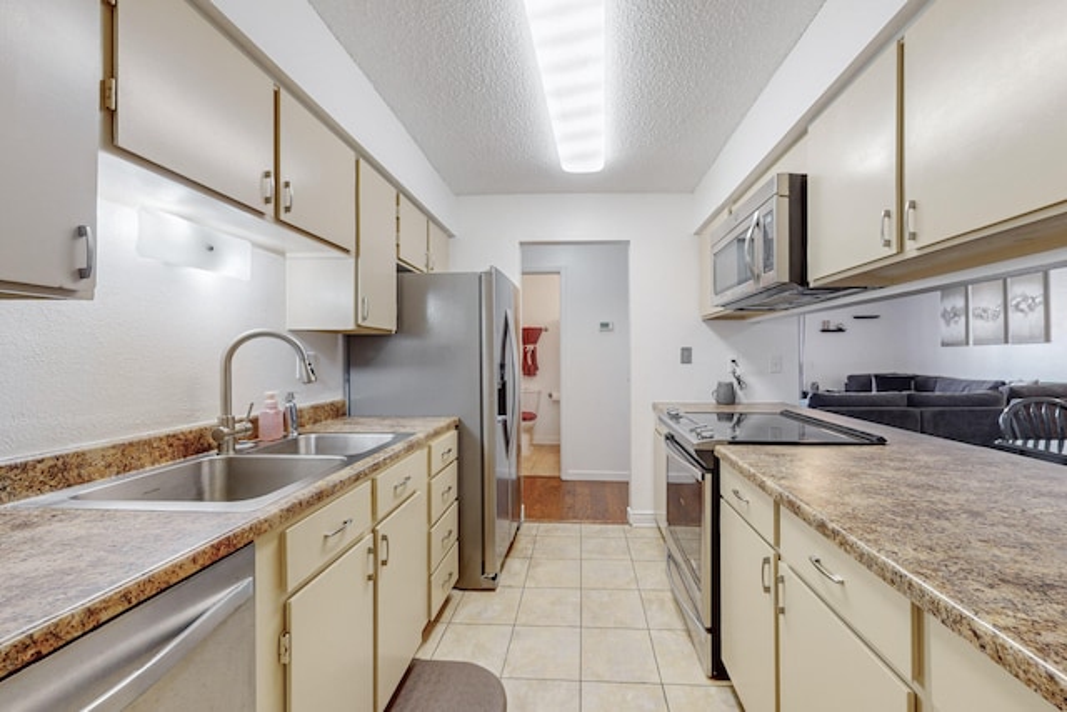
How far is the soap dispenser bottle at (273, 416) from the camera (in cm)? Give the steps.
Edges: (271, 391), (271, 441)
Actual size ≈ 18.8 cm
Size in the image = 441 - 391 = 50 px
Focal length ≈ 460 px
Depth = focal length × actual size / size in the image = 460 × 18.8 / 50 = 173.0 cm
